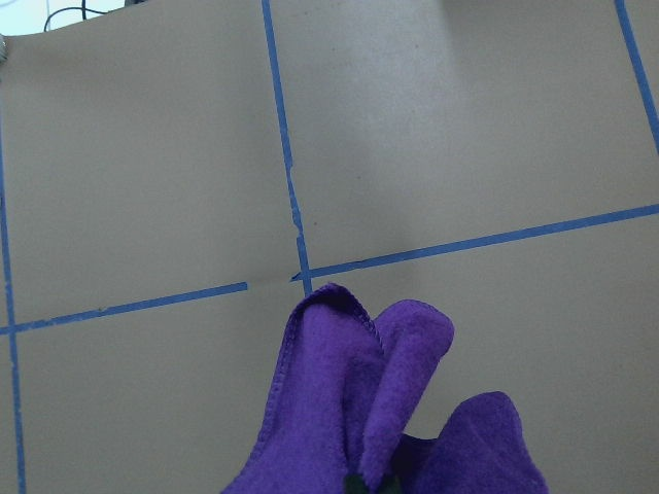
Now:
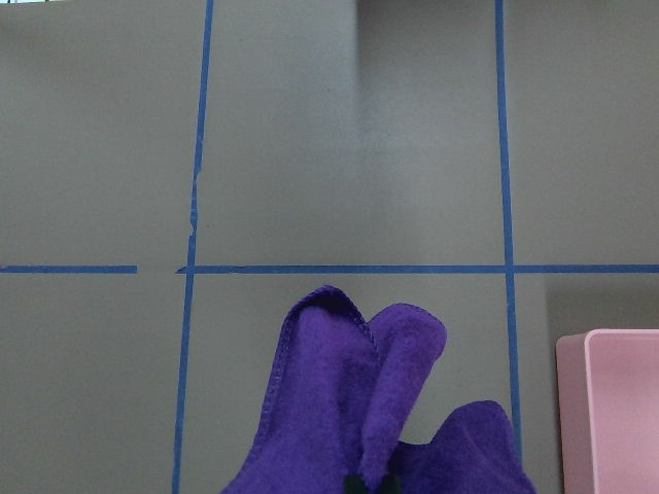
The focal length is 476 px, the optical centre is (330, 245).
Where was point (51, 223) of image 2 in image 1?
[145, 254]
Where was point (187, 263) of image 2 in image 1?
[301, 268]
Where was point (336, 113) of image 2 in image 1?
[431, 70]
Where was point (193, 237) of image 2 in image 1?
[300, 238]
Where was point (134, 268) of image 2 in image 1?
[244, 284]
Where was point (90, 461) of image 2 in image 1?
out of view
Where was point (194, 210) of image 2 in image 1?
[295, 209]
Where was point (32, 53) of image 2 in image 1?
[84, 77]
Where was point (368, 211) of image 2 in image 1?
[492, 171]
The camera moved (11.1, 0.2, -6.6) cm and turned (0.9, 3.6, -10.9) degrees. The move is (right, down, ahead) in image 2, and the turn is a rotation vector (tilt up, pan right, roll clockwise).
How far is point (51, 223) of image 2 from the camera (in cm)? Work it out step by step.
In image 1: (145, 254)
Lens distortion: small
Corrected for the turn = (145, 254) rotated by (-0.9, -3.6, 10.9) degrees = (111, 223)
Shift in x = 111 − 51 = 60 px
Pixels from centre = 111 − 330 = -219 px
Depth = (focal length × move right − pixels from centre × move ahead) / shift = (476 × 11.1 − (-219) × (-6.6)) / 60 = (5283.6 − 1445.4) / 60 = 3838.2 / 60 = 64.0 cm
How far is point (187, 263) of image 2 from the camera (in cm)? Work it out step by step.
In image 1: (301, 268)
Lens distortion: small
Corrected for the turn = (301, 268) rotated by (-0.9, -3.6, 10.9) degrees = (266, 267)
Shift in x = 266 − 187 = 79 px
Pixels from centre = 266 − 330 = -64 px
Depth = (focal length × move right − pixels from centre × move ahead) / shift = (476 × 11.1 − (-64) × (-6.6)) / 79 = (5283.6 − 422.4) / 79 = 4861.2 / 79 = 61.5 cm
